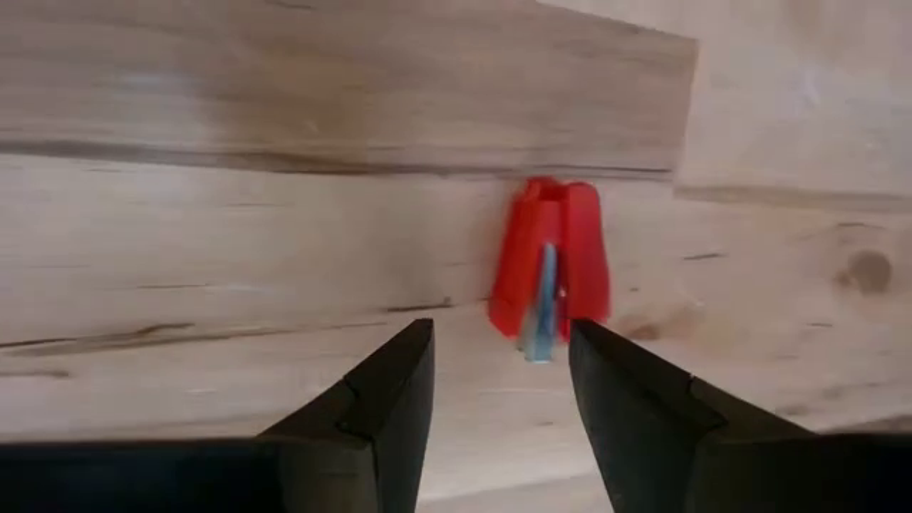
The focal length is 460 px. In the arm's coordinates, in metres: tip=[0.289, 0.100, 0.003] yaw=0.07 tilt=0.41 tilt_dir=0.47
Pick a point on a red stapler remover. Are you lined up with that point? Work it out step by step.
Red stapler remover: at (549, 278)
Where the gripper would land: (495, 325)
Gap right in the picture ≈ 0.010 m
Gap up in the picture ≈ 0.012 m
Picture right, in the arm's axes = (cos(yaw), sin(yaw)) = (cos(0.07), sin(0.07)) = (0.998, 0.070)
Picture up, in the arm's axes = (-sin(yaw), cos(yaw)) = (-0.070, 0.998)
Move = gap right × picture right + gap up × picture up = 0.010 × (0.998, 0.070) + 0.012 × (-0.070, 0.998) = (0.009, 0.013) m
New position = tip + move = (0.289, 0.100) + (0.009, 0.013) = (0.298, 0.113) m
Length of the move = √(0.009² + 0.013²) = 0.016 m
Lined up (within 0.02 m)? 0.016 < 0.02, so yes
